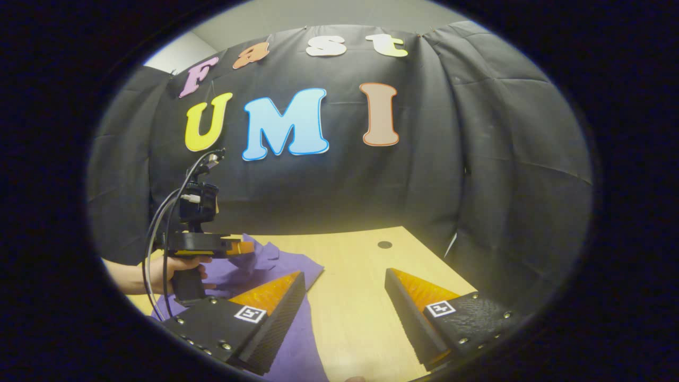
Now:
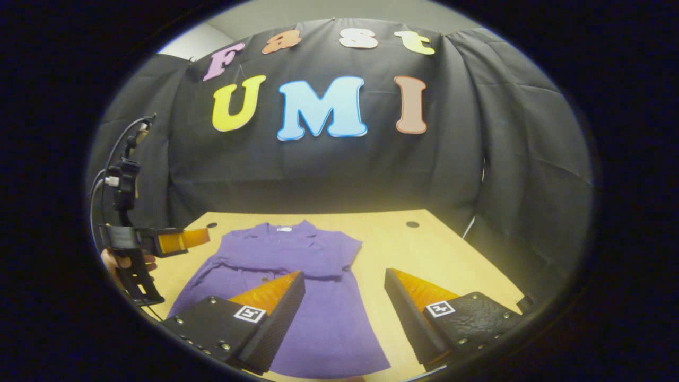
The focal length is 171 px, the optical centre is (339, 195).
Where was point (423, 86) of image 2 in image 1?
[393, 92]
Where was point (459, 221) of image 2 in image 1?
[438, 238]
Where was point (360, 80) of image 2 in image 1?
[323, 92]
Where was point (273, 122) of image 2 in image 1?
[239, 141]
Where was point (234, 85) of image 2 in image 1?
[205, 103]
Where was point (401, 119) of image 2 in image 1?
[369, 130]
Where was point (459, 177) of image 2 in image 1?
[437, 190]
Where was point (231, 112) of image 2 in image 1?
[201, 132]
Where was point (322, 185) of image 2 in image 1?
[287, 206]
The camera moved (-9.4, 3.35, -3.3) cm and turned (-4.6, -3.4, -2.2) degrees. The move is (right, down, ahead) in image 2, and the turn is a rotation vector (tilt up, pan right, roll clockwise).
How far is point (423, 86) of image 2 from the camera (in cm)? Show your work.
Same point in image 1: (393, 92)
Lens distortion: too large to triangulate
Estimated depth ~ 53.5 cm
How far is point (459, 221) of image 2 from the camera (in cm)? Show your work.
Same point in image 1: (438, 238)
Lens distortion: too large to triangulate
Estimated depth ~ 67.1 cm
